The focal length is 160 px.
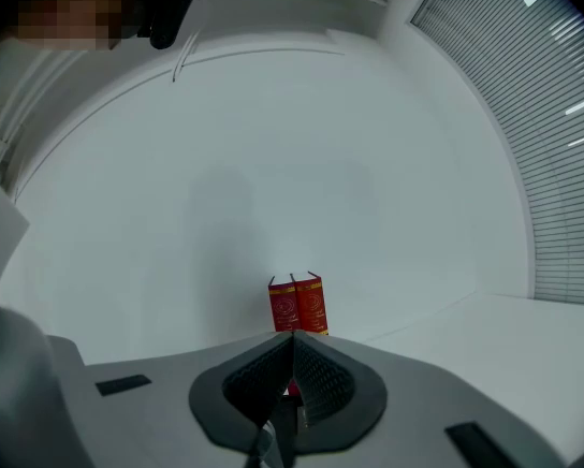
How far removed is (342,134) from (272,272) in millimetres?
530

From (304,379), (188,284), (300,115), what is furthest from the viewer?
(300,115)

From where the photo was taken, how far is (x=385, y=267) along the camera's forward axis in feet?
1.54

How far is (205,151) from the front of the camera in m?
0.48

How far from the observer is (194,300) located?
0.41 meters

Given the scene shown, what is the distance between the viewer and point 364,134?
1.760ft

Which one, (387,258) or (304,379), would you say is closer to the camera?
(304,379)

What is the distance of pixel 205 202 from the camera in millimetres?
458

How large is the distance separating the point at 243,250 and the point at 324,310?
0.914 ft

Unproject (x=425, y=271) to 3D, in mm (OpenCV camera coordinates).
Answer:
(484, 124, 476)

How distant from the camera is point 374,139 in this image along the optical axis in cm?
53.7

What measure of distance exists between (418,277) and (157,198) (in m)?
0.93

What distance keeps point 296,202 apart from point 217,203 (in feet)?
0.78

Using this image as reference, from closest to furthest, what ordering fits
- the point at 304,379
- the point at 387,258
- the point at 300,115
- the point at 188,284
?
the point at 304,379
the point at 188,284
the point at 387,258
the point at 300,115

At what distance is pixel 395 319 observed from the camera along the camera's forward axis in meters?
0.45

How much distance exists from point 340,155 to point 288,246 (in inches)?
13.94

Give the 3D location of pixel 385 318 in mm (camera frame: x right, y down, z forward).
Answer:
(311, 272, 444)

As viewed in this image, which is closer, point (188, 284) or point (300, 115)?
point (188, 284)

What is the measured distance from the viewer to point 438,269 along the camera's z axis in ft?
1.57

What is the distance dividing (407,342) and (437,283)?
250mm

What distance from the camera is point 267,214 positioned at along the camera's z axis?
467 mm

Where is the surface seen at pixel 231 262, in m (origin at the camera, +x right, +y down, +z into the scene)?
(-0.172, 0.079, 0.438)

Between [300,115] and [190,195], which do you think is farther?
[300,115]
